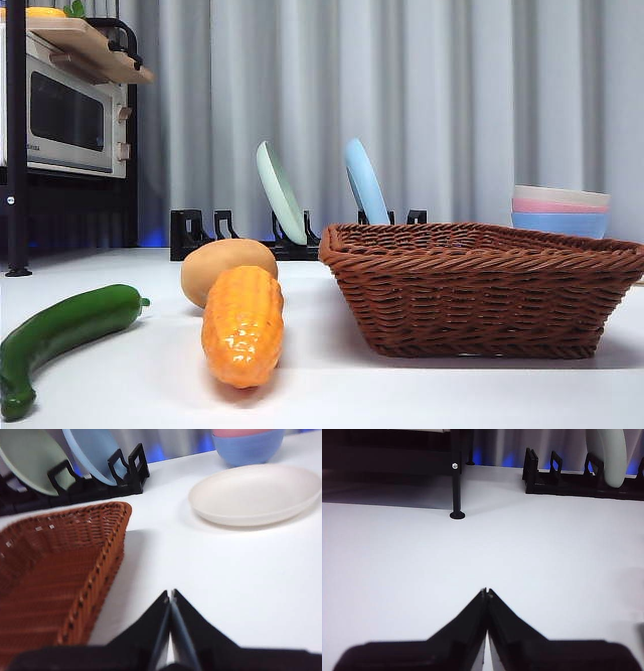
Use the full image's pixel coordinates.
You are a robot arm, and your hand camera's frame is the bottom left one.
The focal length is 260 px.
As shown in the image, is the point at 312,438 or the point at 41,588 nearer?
the point at 41,588

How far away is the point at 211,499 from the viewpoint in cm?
45.2

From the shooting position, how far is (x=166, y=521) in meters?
0.437

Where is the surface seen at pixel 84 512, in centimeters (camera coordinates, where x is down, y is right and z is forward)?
(-5.6, -11.2, 38.5)

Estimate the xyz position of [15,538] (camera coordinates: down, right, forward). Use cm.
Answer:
(-1.7, -21.6, 39.7)

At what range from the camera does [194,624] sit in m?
0.093

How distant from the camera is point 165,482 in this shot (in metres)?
0.606

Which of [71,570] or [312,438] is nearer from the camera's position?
[71,570]

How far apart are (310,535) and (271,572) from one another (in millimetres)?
86

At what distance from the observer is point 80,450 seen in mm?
504

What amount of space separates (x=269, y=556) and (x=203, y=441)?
557 millimetres

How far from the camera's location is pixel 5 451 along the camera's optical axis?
545 millimetres

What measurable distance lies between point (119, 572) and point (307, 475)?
325mm

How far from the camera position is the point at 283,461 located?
547 millimetres

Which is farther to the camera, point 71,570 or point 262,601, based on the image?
point 71,570

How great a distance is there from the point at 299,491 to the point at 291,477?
48mm

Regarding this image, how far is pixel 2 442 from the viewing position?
0.549 m
